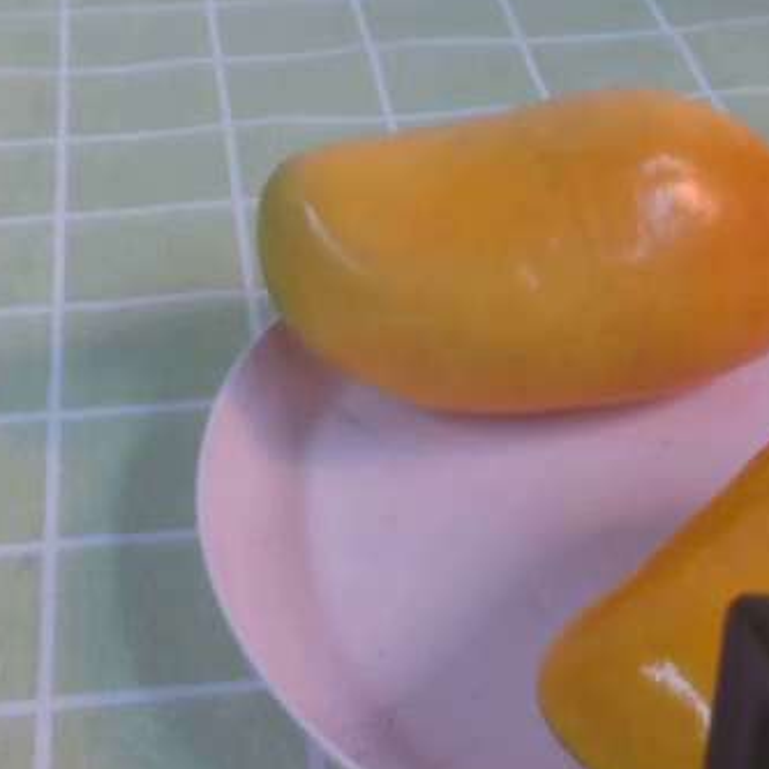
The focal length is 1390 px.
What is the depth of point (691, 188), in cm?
26.7
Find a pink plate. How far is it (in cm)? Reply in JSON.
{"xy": [405, 553], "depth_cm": 27.9}
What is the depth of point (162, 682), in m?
0.259
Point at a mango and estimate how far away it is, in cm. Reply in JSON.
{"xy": [610, 245], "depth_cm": 26.5}
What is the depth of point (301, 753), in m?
0.247
